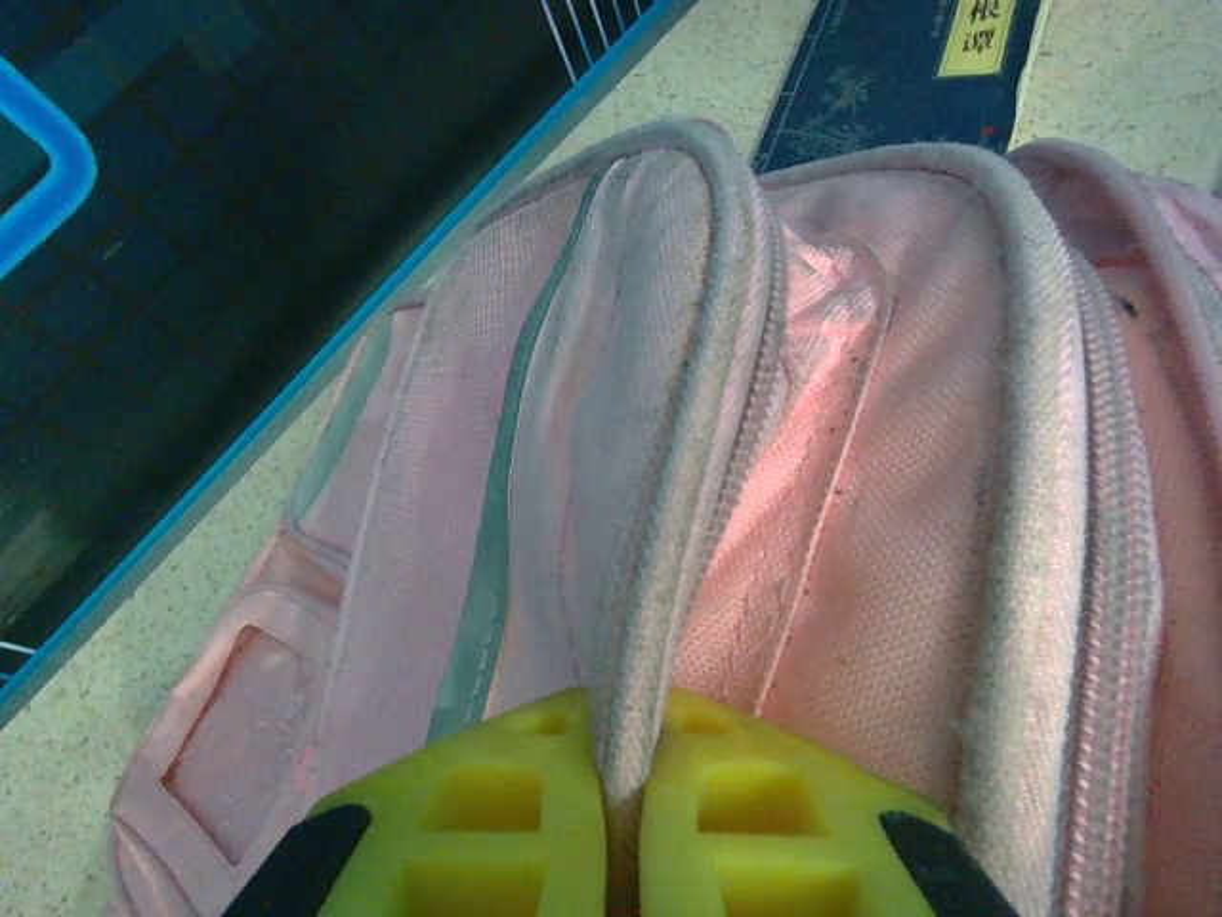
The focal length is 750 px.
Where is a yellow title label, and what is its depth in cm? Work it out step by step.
Pixel: (978, 39)
Endpoints: (951, 32), (1005, 44)
Span in pixels = sqrt((1005 - 951)^2 + (44 - 32)^2) = 55 px
True span: about 3.1 cm
Depth = focal length * true span / span in pixels = 750 * 3.1 / 55 = 42.3 cm
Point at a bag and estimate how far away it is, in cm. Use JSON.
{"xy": [833, 447], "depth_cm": 9.9}
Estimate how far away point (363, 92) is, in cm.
42.2
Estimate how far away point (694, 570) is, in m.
0.078
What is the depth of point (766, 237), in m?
0.089
